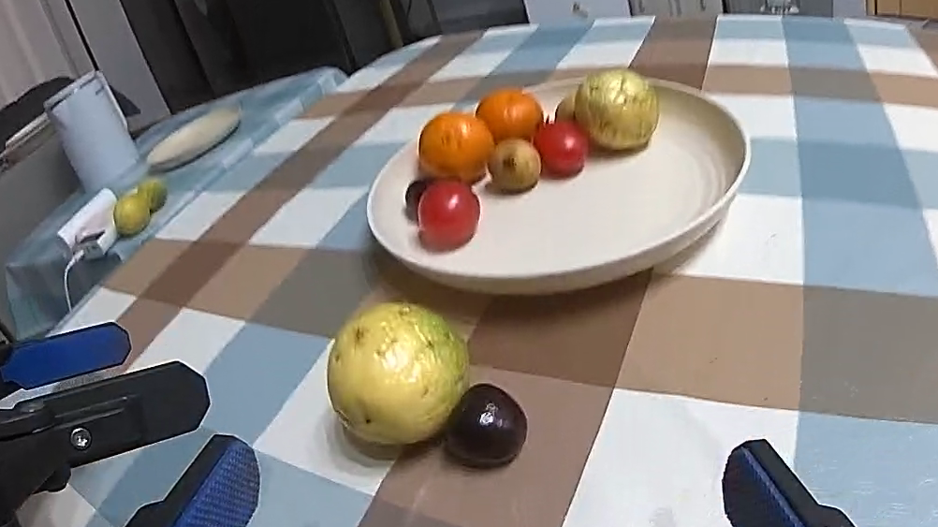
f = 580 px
From the image, the width of the small dark plum is estimated at 2.5 cm.
Looking through the camera, the small dark plum is about 17.8 cm away.
